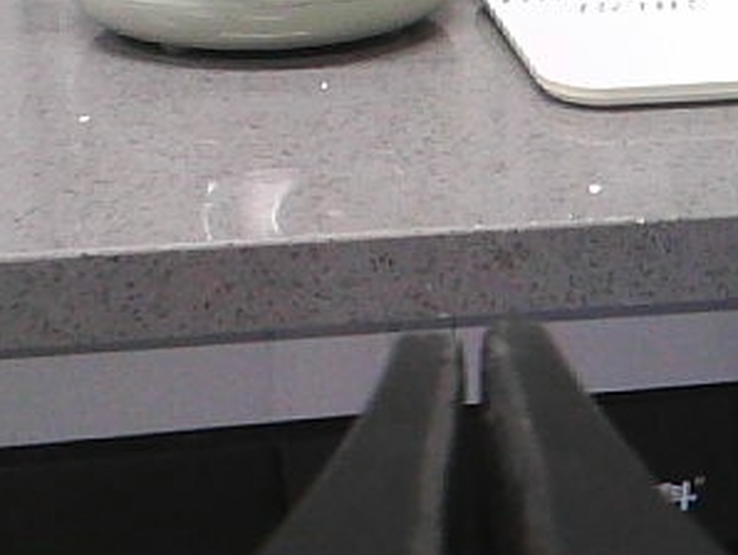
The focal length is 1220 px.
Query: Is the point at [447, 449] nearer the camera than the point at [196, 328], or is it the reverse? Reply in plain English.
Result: Should be the point at [447, 449].
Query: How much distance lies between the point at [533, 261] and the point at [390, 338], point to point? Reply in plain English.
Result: I get 6.9 centimeters.
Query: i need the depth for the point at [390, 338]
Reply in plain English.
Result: The point at [390, 338] sits about 51.6 centimeters away.
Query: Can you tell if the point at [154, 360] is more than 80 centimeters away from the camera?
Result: no
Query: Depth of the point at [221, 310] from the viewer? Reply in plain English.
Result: I'd say 49.4 centimeters.
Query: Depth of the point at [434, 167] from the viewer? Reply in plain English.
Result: I'd say 54.6 centimeters.
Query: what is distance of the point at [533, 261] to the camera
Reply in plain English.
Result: Approximately 49.3 centimeters.
